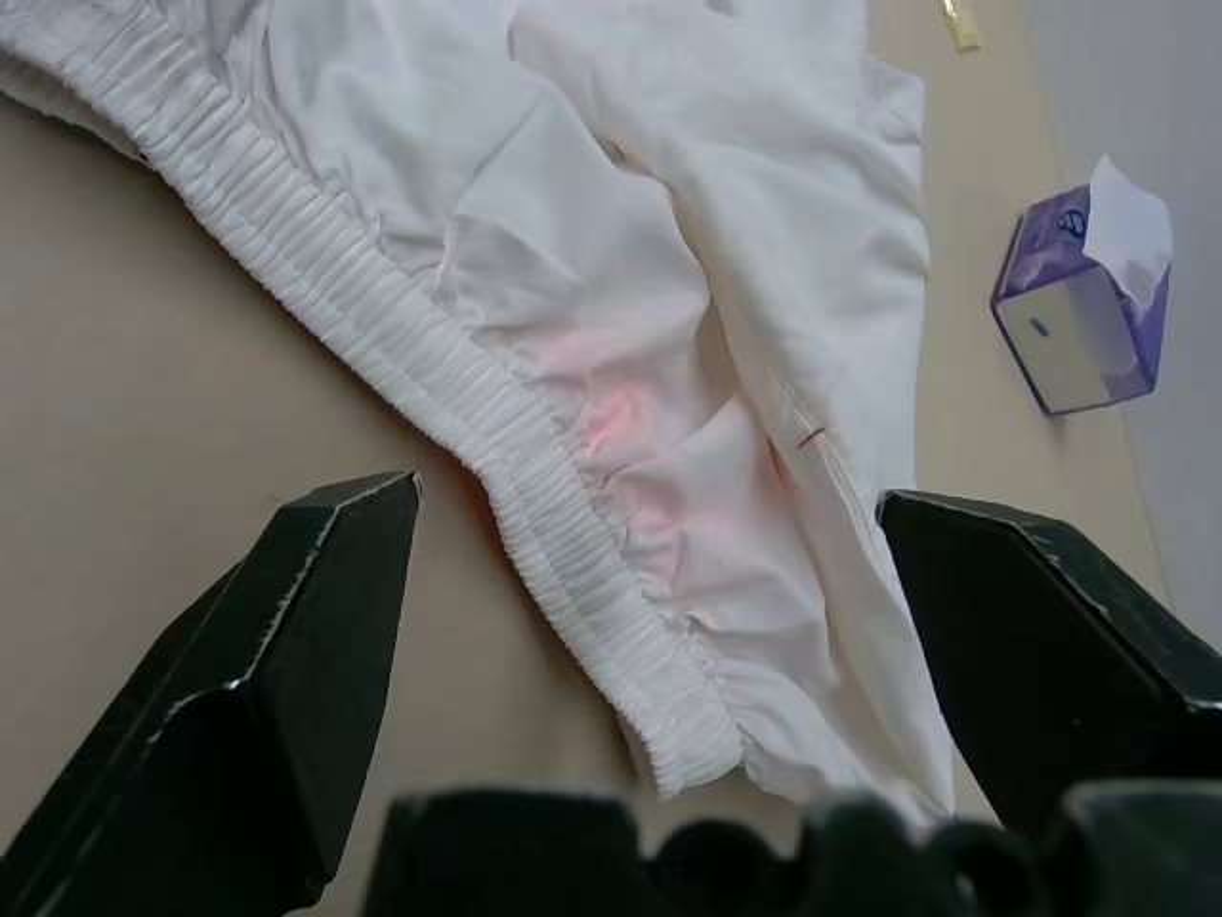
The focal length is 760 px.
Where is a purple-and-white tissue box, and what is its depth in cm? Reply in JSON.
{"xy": [1079, 297], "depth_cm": 41.4}
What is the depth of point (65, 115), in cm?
12.6
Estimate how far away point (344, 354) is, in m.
0.148
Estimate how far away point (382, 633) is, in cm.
8.4
